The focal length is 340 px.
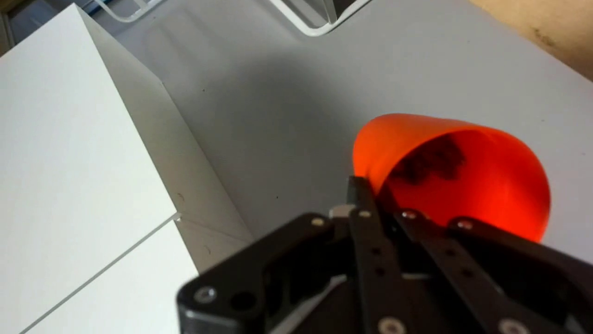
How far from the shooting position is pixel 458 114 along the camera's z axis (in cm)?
70.1

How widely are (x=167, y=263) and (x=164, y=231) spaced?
44mm

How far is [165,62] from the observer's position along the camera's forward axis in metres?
1.07

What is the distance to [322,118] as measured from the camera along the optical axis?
31.75 inches

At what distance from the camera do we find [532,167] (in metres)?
0.16

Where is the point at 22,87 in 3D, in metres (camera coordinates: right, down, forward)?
(-0.565, -0.163, 0.695)

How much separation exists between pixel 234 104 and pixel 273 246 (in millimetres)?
849

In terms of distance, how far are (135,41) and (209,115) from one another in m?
0.48

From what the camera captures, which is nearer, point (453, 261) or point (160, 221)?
point (453, 261)

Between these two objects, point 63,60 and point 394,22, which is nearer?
point 63,60

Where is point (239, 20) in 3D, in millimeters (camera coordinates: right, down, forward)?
(-178, -444, 1022)

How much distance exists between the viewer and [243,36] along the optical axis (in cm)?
99.3

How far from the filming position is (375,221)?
0.12 metres

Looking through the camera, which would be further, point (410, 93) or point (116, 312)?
point (410, 93)

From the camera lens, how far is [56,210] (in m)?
0.54

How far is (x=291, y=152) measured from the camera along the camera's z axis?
2.638ft

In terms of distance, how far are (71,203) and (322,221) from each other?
1.810 feet
